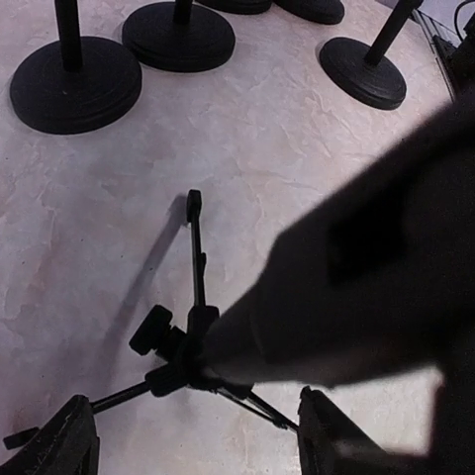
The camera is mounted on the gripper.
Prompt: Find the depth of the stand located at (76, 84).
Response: 0.243 meters

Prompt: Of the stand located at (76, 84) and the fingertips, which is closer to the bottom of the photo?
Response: the fingertips

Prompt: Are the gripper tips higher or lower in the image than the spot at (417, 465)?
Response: higher

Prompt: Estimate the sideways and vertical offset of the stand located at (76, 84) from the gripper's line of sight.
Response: 0.090 meters to the left / 0.087 meters up

